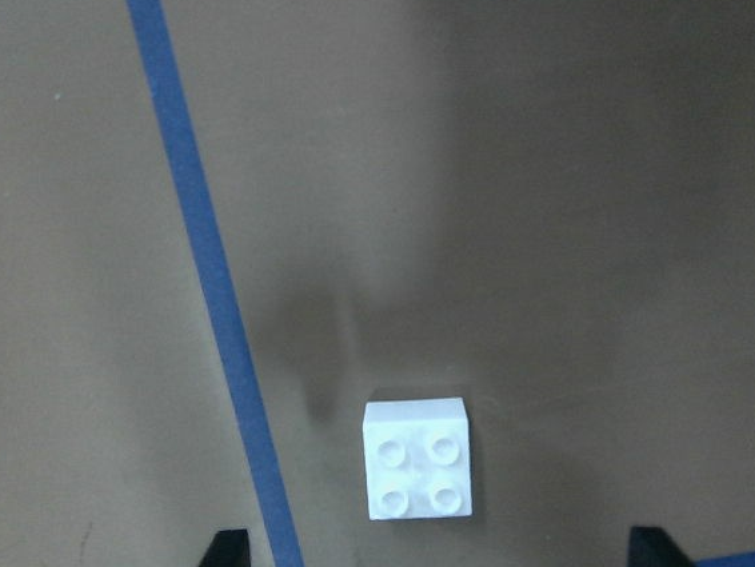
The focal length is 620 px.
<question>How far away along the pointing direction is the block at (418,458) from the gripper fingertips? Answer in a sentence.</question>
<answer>Ignoring sideways offset, the block at (418,458) is ahead of the fingertips along the gripper's axis by 29 millimeters.</answer>
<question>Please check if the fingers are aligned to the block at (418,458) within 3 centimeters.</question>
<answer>yep</answer>
